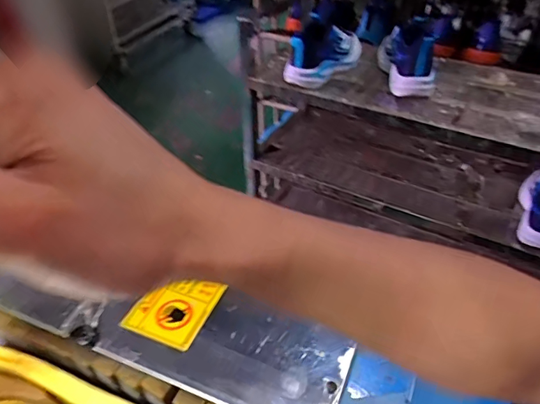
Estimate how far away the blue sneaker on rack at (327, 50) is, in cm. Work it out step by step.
Endpoints: (290, 40), (359, 59)
Real size ≈ 14.9 cm
Size in the image = √((359 - 290)² + (59 - 40)²) = 72 px
Focal length ≈ 450 px
Distance = focal length × real size / size in the image = 450 × 14.9 / 72 = 93.1 cm
